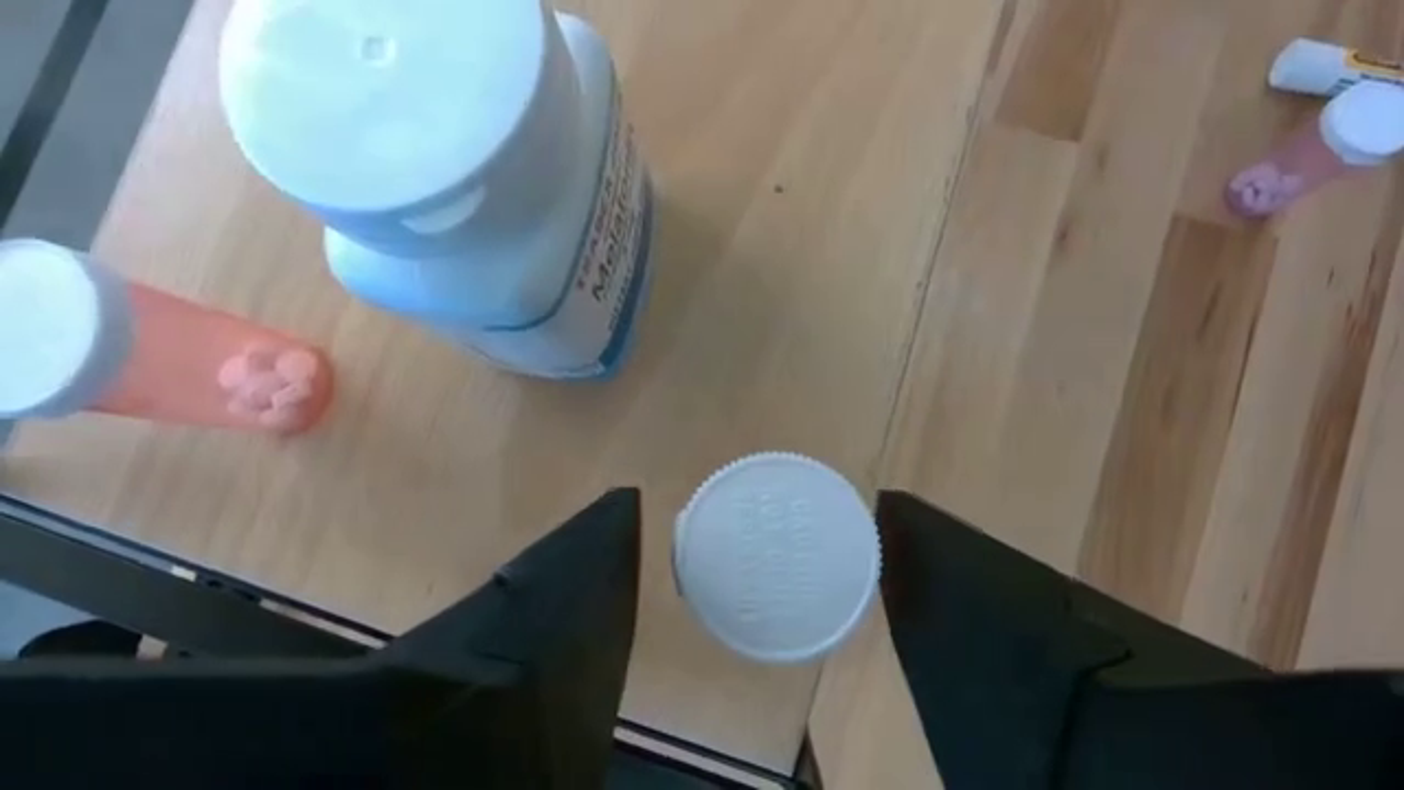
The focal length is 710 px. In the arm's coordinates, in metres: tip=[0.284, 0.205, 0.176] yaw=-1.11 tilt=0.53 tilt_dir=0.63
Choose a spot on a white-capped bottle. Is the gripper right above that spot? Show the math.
White-capped bottle: at (775, 556)
Spot straight below the gripper: (772, 524)
Offset right in the image ≈ 0.000 m
Offset up in the image ≈ -0.004 m
Image right, in the arm's axes = (cos(yaw), sin(yaw)) = (cos(-1.11), sin(-1.11)) = (0.445, -0.896)
Image up, in the arm's axes = (-sin(yaw), cos(yaw)) = (0.896, 0.445)
Move = offset right · image right + offset up · image up = 0.000 · (0.445, -0.896) + (-0.004) · (0.896, 0.445) = (-0.004, -0.002) m
Target = tip + move = (0.284, 0.205) + (-0.004, -0.002) = (0.280, 0.203) m
Length of the move = √((-0.004)² + (-0.002)²) = 0.004 m
Lined up (within 0.02 m)? 0.004 < 0.02, so yes
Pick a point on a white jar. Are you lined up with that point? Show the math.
White jar: at (472, 187)
Spot straight below the gripper: (772, 524)
Offset right in the image ≈ -0.033 m
Offset up in the image ≈ 0.039 m
Image right, in the arm's axes = (cos(yaw), sin(yaw)) = (cos(-1.11), sin(-1.11)) = (0.445, -0.896)
Image up, in the arm's axes = (-sin(yaw), cos(yaw)) = (0.896, 0.445)
Move = offset right · image right + offset up · image up = -0.033 · (0.445, -0.896) + 0.039 · (0.896, 0.445) = (0.020, 0.047) m
Target = tip + move = (0.284, 0.205) + (0.020, 0.047) = (0.304, 0.252) m
Length of the move = √(0.020² + 0.047²) = 0.051 m
Lined up (within 0.02 m)? 0.051 ≥ 0.02, so no
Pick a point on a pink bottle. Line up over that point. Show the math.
Pink bottle: at (211, 376)
Spot straight below the gripper: (772, 524)
Offset right in the image ≈ -0.103 m
Offset up in the image ≈ 0.028 m
Image right, in the arm's axes = (cos(yaw), sin(yaw)) = (cos(-1.11), sin(-1.11)) = (0.445, -0.896)
Image up, in the arm's axes = (-sin(yaw), cos(yaw)) = (0.896, 0.445)
Move = offset right · image right + offset up · image up = -0.103 · (0.445, -0.896) + 0.028 · (0.896, 0.445) = (-0.021, 0.105) m
Target = tip + move = (0.284, 0.205) + (-0.021, 0.105) = (0.263, 0.310) m
Length of the move = √((-0.021)² + 0.105²) = 0.107 m
Already lined up (within 0.02 m)? 0.107 ≥ 0.02, so no
